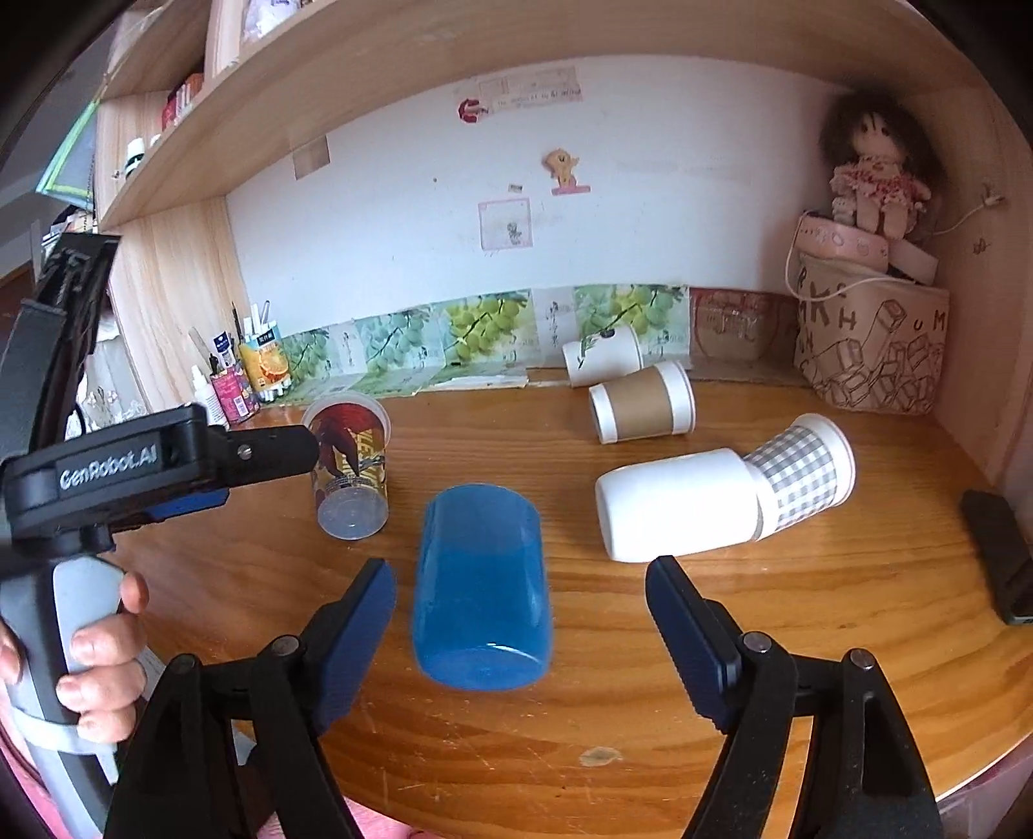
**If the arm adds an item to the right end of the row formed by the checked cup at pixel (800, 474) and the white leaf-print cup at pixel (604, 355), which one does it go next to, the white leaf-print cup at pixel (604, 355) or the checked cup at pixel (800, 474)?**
The checked cup

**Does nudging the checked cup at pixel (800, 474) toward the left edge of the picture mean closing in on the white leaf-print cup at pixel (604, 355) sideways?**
Yes

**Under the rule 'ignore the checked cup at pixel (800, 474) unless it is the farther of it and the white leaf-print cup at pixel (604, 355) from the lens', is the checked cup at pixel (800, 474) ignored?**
Yes

